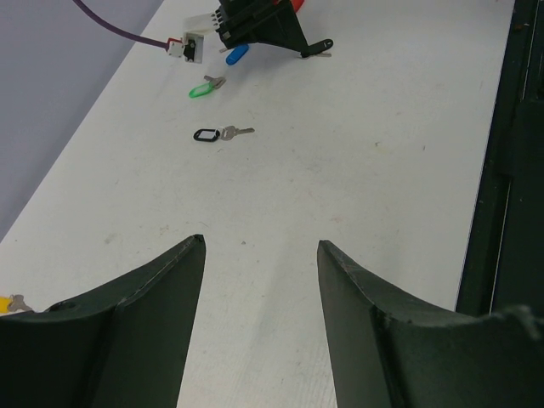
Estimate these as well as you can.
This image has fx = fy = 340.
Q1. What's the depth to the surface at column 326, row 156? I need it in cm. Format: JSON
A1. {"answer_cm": 39.9}

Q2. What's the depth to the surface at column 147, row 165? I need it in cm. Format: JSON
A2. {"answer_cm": 52.5}

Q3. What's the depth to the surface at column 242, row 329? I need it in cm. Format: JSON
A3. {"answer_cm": 34.3}

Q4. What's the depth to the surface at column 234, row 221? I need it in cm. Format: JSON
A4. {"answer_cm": 41.0}

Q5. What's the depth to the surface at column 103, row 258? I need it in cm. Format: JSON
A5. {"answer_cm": 47.0}

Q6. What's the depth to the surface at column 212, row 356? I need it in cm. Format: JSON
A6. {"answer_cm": 34.2}

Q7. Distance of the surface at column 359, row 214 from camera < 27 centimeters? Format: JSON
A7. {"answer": false}

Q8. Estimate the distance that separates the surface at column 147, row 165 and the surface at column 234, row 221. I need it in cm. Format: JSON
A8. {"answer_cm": 20.6}

